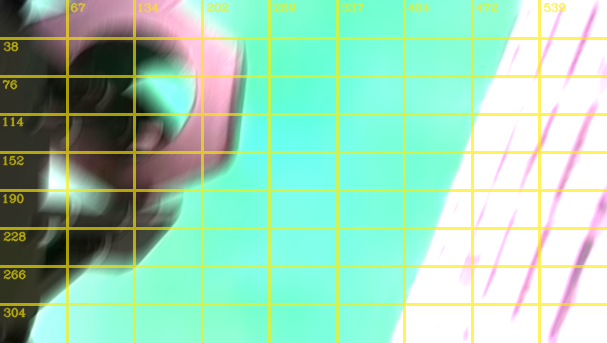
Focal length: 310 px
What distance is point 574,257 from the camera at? 35.9 centimetres
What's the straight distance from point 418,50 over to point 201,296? 46.1 centimetres
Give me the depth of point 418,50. 44.7 centimetres
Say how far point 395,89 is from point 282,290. 33.5 centimetres
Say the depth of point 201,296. 41.2 centimetres
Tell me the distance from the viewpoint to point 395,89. 44.8 centimetres
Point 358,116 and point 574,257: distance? 31.1 centimetres
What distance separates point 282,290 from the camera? 44.6 centimetres
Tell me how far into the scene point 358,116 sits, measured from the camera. 43.7 centimetres
